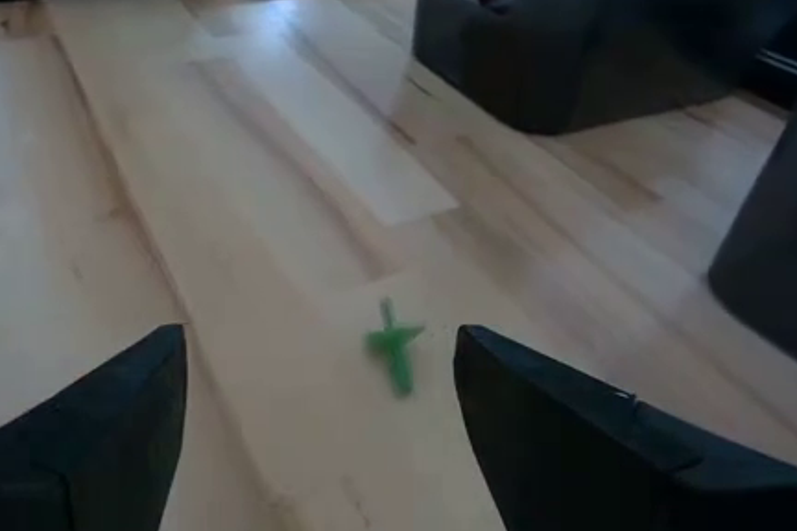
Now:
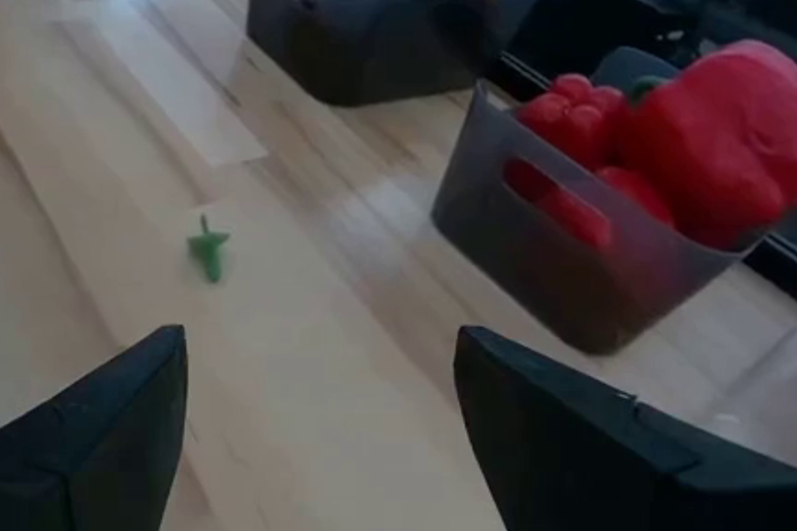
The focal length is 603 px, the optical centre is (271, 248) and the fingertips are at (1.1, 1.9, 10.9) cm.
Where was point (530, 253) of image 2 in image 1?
out of view
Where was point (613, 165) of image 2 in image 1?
out of view
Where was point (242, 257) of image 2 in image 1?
[439, 352]
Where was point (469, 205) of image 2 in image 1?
[781, 270]
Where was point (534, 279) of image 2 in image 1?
out of view
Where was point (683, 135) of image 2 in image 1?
out of view
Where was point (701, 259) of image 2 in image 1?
out of view
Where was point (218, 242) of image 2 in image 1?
[407, 338]
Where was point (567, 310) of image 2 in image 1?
out of view
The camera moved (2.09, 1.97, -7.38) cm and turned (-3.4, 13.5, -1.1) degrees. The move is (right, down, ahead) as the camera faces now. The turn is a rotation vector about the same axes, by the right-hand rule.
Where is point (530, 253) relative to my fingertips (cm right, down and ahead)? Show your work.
Match in image 1: out of view, so can't triangulate
Depth ≈ 29.1 cm
Right of the camera = (x - centre x) · depth / focal length = (530 - 271) · 29.1 / 603 = 12.5 cm
Down from the camera = (y - centre y) · depth / focal length = (253 - 248) · 29.1 / 603 = 0.2 cm
Offset = (right, down, depth) - fingertips = (12.5, 0.2, 29.1) - (1.1, 1.9, 10.9) = (11.4, -1.7, 18.2) cm
Between the fingers? no
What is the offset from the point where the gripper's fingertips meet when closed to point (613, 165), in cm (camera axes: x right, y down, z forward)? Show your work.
Match in image 1: out of view, so can't triangulate
Depth ≈ 30.0 cm
Right of the camera ≈ 17.2 cm
Down from the camera ≈ -4.2 cm
Offset = (right, down, depth) - fingertips = (17.2, -4.2, 30.0) - (1.1, 1.9, 10.9) = (16.1, -6.1, 19.1) cm
Between the fingers? no
